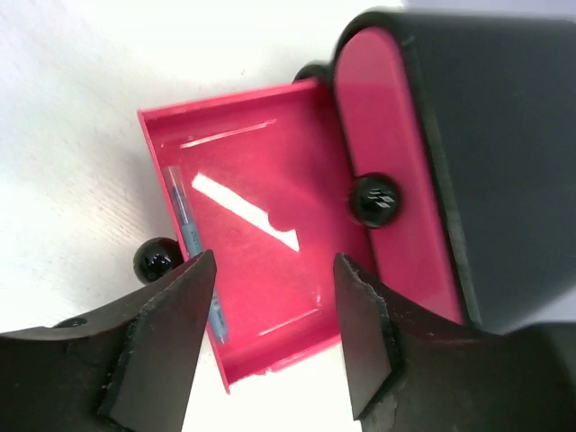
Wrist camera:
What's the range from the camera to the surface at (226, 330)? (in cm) 22.9
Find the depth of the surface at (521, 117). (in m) 0.199
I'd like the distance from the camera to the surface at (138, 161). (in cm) 27.8
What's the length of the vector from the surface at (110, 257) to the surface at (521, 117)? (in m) 0.289
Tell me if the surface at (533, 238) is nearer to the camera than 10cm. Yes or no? no
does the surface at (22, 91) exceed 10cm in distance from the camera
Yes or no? yes
